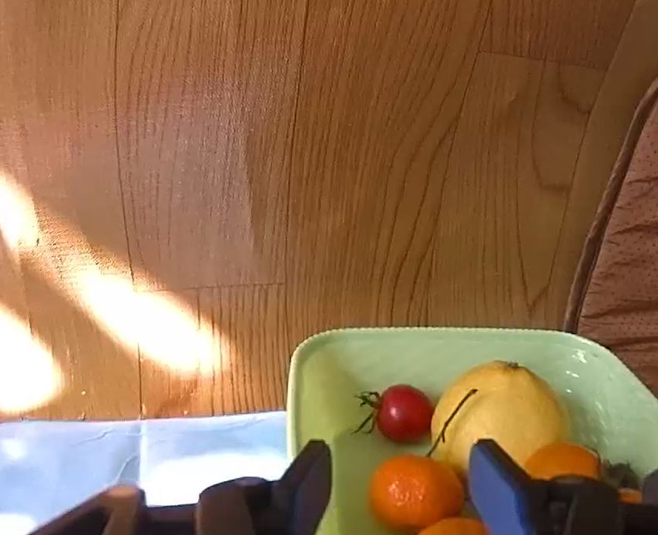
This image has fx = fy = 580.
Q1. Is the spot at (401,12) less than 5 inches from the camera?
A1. No.

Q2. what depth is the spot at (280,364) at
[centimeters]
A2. About 33.3 centimeters.

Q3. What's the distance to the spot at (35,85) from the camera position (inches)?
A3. Somewhere near 9.7 inches.

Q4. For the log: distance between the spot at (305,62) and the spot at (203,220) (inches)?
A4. Roughly 3.9 inches.

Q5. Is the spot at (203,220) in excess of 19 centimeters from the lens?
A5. Yes.

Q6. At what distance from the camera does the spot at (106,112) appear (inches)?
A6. 10.2 inches or so.

